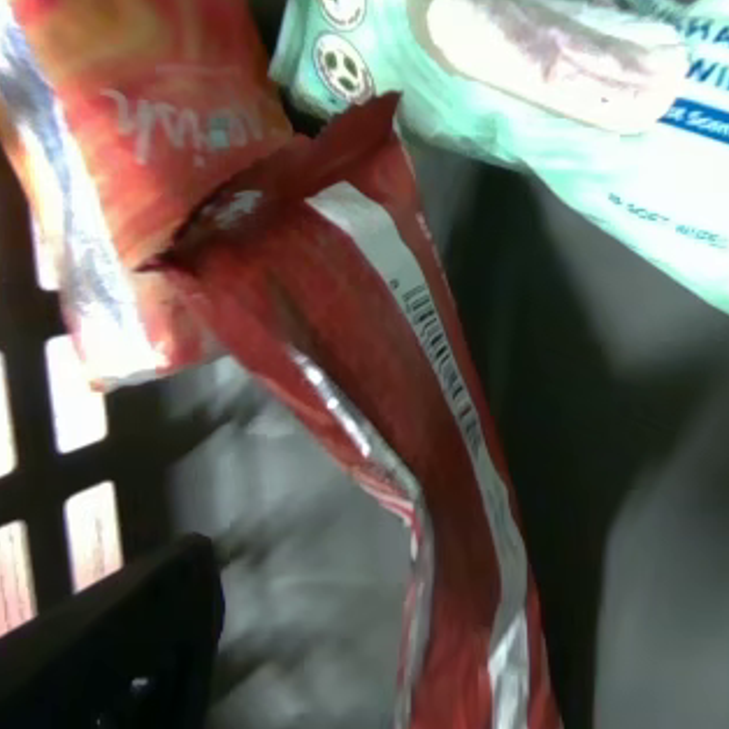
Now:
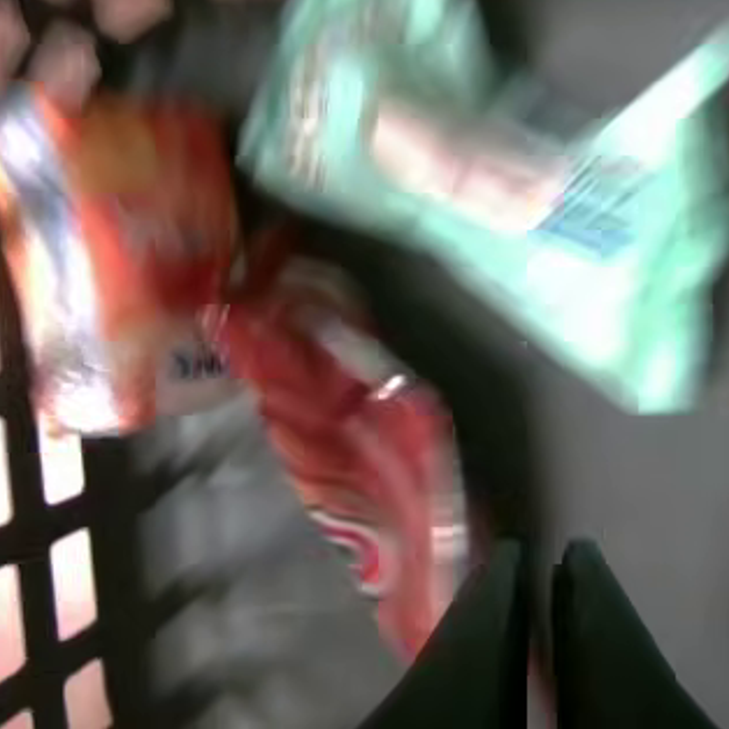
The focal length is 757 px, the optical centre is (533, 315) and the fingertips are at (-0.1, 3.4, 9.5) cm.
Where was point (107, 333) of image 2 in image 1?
[122, 254]
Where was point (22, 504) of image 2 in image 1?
[29, 453]
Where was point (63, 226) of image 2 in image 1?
[50, 120]
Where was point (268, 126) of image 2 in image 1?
[304, 8]
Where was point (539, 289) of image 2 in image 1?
[669, 198]
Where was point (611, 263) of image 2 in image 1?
out of view
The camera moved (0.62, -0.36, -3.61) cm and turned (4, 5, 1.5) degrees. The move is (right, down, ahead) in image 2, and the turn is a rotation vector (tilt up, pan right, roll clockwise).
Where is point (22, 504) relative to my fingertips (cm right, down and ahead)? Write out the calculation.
In image 1: (29, 453)
Lens distortion: small
Without the rotation = (29, 453) rotated by (-4, -5, -1.5) degrees = (-77, 535)
Shift in x = -77 − 22 = -99 px
Pixels from centre = -77 − 533 = -610 px
Depth = (focal length × move right − pixels from centre × move ahead) / shift = (757 × 0.62 − (-610) × (-3.61)) / (-99) = (469.34 − 2202.1) / (-99) = -1732.76 / (-99) = 17.5 cm
Right of the camera ≈ -12.0 cm
Down from the camera ≈ 4.4 cm
From the fingertips = (right, down, depth) − fingertips = (-12.0, 4.4, 17.5) − (-0.1, 3.4, 9.5) = (-11.9, 1.0, 8.0) cm
Between the fingers? no
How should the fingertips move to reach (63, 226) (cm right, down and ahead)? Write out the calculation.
In image 1: (50, 120)
Lens distortion: small
Without the rotation = (50, 120) rotated by (-4, -5, -1.5) degrees = (-45, 179)
Shift in x = -45 − 63 = -108 px
Pixels from centre = -45 − 533 = -578 px
Depth = (focal length × move right − pixels from centre × move ahead) / shift = (757 × 0.62 − (-578) × (-3.61)) / (-108) = (469.34 − 2086.58) / (-108) = -1617.24 / (-108) = 15.0 cm
Right of the camera = (x − centre x) × depth / focal length = (63 − 533) × 15.0 / 757 = -9.3 cm
Down from the camera = (y − centre y) × depth / focal length = (226 − 315) × 15.0 / 757 = -1.8 cm
From the fingertips = (right, down, depth) − fingertips = (-9.3, -1.8, 15.0) − (-0.1, 3.4, 9.5) = (-9.2, -5.2, 5.5) cm
Between the fingers? no
